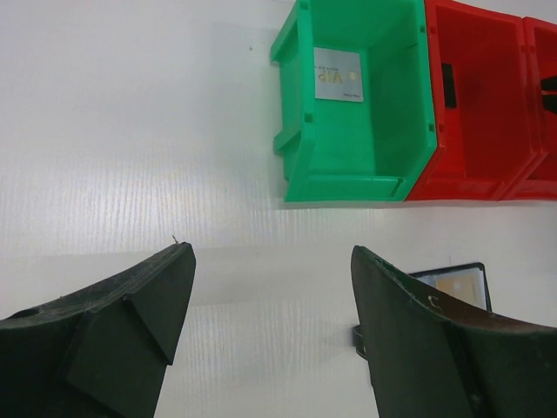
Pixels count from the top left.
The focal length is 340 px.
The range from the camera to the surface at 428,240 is 14in.
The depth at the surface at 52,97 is 11in.
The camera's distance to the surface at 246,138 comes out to 12in.
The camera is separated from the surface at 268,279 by 12in.
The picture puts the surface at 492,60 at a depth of 14in.
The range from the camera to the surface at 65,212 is 10in.
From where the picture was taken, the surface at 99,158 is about 11in away.
